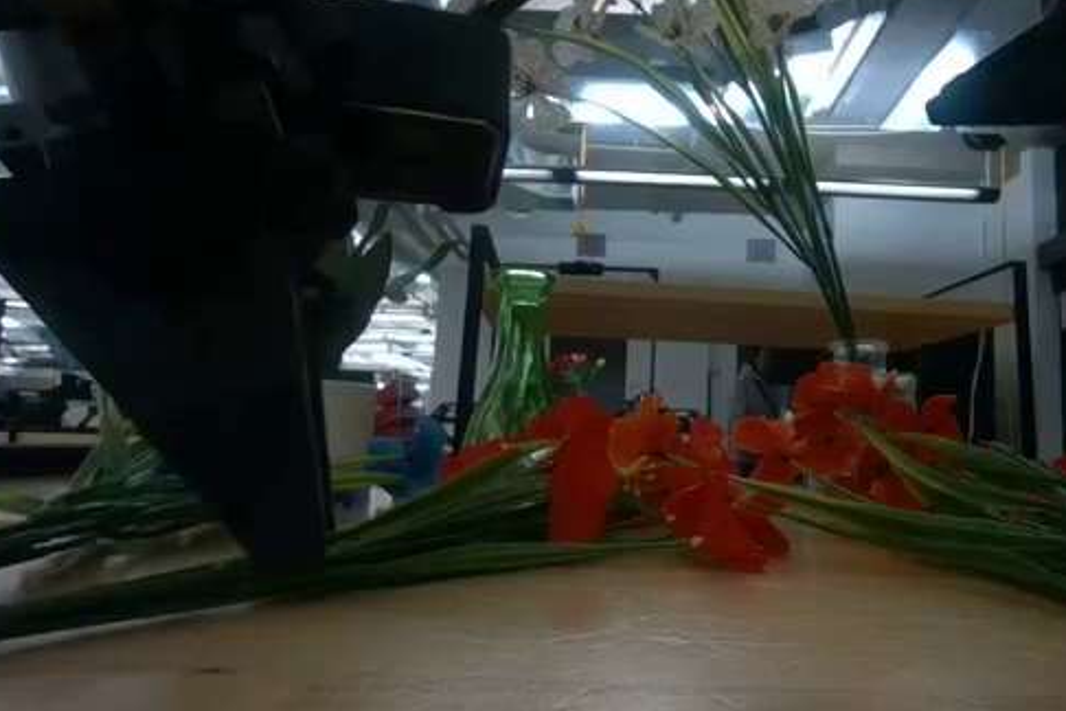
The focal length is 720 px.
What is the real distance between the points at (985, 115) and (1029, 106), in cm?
3.8
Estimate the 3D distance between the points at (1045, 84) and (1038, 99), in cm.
0.5
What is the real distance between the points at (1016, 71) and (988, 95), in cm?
1.2
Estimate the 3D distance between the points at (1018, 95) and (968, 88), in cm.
1.8
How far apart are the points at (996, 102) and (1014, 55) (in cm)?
1.6
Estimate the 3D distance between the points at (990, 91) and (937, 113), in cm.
3.9
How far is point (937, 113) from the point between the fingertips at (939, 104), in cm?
1.4
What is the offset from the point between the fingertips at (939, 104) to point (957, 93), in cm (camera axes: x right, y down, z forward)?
-0.1, 0.3, -1.9
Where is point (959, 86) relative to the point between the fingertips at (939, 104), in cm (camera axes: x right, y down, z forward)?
-0.1, 0.1, -2.0
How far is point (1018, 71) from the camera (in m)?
0.263
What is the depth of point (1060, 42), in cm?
25.6
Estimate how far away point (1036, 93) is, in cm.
26.2
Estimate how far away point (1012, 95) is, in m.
0.266
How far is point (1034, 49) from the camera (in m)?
0.259
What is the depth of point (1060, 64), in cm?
25.7
